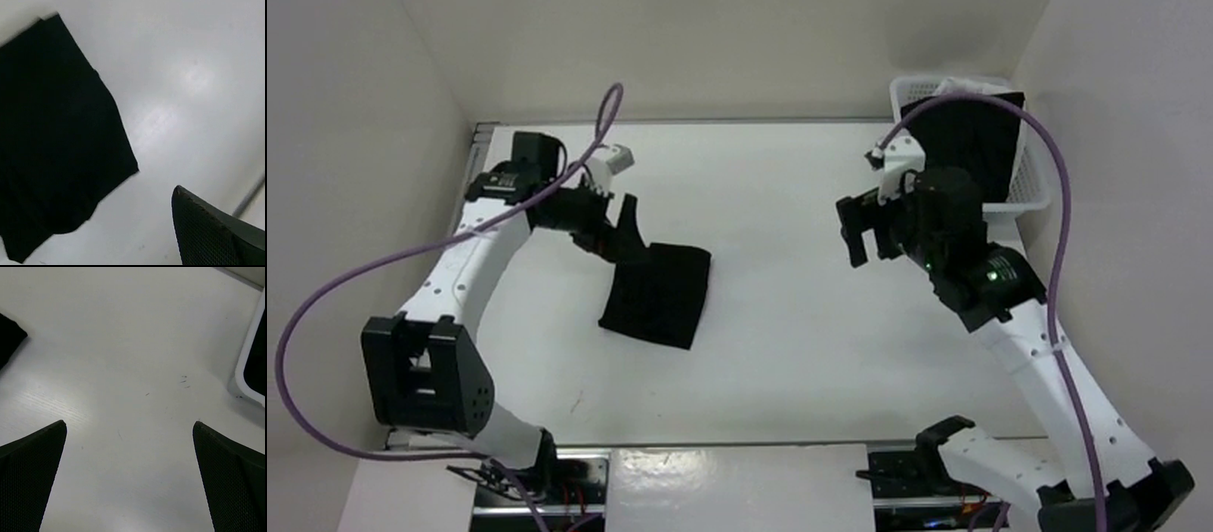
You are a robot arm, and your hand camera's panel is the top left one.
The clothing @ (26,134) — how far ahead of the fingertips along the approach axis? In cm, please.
12.1 centimetres or so.
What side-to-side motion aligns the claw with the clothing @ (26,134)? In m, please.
It's 0.058 metres left.
